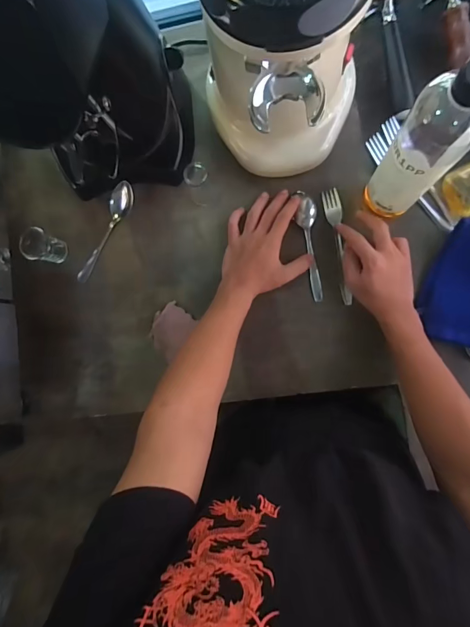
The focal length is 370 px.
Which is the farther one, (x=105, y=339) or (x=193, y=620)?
(x=105, y=339)

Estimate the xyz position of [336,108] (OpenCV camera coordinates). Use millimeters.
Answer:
(141, -285, 515)

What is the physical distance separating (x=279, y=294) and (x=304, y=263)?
5.8 centimetres

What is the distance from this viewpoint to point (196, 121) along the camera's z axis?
0.575 meters

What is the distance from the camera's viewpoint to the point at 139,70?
488 mm

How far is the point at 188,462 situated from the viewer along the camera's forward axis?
0.326 metres

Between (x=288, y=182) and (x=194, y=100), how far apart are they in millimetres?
197

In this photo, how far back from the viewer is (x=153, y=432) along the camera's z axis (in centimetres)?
33.2

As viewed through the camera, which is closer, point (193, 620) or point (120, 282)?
point (193, 620)

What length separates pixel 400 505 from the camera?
300 millimetres

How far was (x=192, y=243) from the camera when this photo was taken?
566mm

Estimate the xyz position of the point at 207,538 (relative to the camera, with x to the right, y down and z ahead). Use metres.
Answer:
(-0.019, 0.158, 0.261)

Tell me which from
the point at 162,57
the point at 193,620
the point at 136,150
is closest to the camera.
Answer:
the point at 193,620

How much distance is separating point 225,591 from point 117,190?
0.522m

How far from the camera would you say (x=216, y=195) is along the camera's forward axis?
0.571m

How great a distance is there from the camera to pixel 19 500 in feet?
4.944

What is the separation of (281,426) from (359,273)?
0.227 m

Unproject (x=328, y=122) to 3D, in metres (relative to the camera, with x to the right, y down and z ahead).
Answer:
(0.130, -0.264, 0.514)

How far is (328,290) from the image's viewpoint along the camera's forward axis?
0.546m

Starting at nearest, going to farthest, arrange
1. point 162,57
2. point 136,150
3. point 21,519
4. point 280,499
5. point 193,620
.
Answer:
point 193,620 → point 280,499 → point 162,57 → point 136,150 → point 21,519

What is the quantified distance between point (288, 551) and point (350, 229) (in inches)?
15.83

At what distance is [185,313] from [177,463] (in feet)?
0.925
